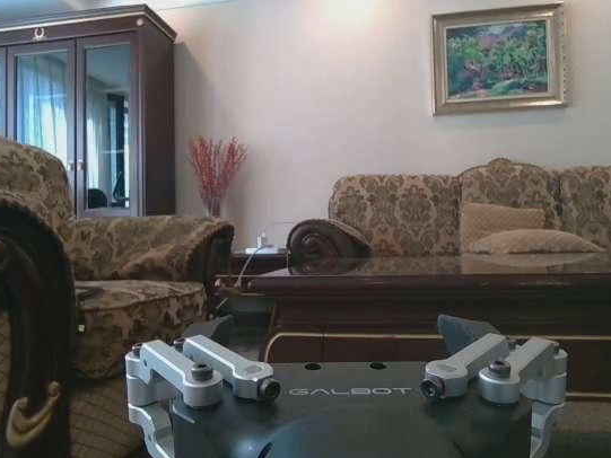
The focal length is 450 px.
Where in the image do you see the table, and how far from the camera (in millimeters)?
(457,285), 726 millimeters

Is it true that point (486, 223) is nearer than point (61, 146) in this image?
Yes

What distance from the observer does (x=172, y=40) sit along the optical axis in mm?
3165

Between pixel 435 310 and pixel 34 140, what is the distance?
3079 millimetres

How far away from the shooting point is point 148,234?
159.7cm

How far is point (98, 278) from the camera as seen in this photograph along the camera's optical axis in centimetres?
153.1

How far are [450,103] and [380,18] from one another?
0.749 meters

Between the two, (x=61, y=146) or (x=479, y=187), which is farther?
(x=61, y=146)

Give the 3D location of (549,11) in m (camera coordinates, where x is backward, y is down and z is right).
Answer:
(-2.711, -1.359, 1.523)

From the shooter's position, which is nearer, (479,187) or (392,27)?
(479,187)

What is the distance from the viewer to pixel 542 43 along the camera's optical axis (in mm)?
2720

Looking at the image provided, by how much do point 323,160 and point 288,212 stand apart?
42.1 cm

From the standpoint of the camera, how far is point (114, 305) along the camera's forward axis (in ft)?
3.289

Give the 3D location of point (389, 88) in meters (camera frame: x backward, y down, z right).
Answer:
(-2.915, -0.930, 0.552)

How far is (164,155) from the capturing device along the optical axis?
3029 mm

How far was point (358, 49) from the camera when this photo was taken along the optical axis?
2966 millimetres

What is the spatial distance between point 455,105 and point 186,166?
1.874 m

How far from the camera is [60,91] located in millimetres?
2955
